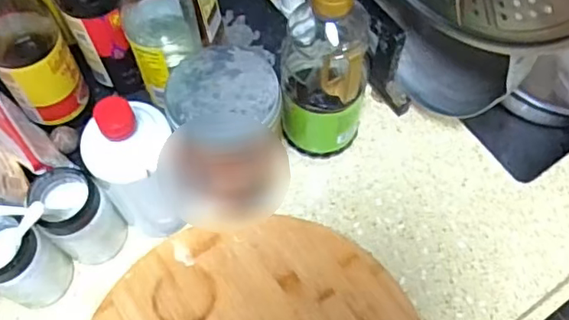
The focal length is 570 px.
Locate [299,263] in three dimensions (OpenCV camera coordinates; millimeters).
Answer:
(15, 101, 556)

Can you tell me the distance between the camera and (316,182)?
2.016 ft

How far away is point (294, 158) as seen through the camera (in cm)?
62.7

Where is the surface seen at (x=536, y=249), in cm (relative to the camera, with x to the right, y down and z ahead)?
(25.8, 9.1, 58.2)

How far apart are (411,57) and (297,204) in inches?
8.59

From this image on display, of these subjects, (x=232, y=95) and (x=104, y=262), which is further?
(x=104, y=262)

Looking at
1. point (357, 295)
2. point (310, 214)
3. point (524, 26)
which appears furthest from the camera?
point (310, 214)

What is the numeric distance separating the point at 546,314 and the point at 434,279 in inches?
4.28

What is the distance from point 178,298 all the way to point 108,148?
0.17 meters

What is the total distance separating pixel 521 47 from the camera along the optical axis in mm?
475

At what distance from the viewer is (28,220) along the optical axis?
460mm

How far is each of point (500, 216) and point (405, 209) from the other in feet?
0.32

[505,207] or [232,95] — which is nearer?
[232,95]

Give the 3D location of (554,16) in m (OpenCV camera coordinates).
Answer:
(0.202, -0.107, 0.425)

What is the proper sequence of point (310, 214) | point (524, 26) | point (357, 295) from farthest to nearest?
point (310, 214)
point (357, 295)
point (524, 26)

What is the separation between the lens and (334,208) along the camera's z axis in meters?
0.60

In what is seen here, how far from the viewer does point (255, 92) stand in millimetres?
478

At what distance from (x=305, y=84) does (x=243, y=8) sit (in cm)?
21.6

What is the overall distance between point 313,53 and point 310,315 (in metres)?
0.24

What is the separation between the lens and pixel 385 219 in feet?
1.96

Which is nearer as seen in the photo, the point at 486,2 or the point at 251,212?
the point at 486,2

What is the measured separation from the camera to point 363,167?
2.043 ft

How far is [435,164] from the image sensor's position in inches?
24.61
